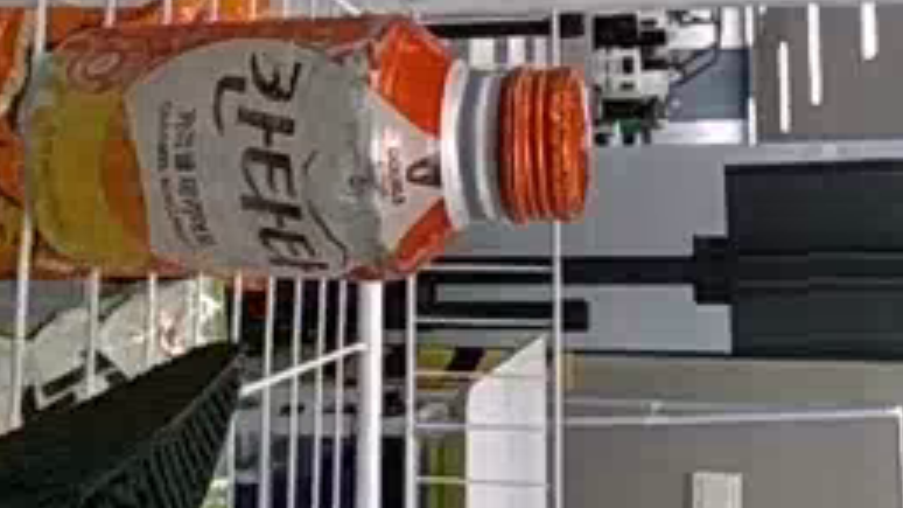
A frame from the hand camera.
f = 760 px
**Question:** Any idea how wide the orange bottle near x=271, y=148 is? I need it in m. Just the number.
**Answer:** 0.059

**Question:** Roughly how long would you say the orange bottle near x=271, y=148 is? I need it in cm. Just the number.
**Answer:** 12.8

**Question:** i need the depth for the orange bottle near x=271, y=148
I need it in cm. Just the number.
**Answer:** 16.2

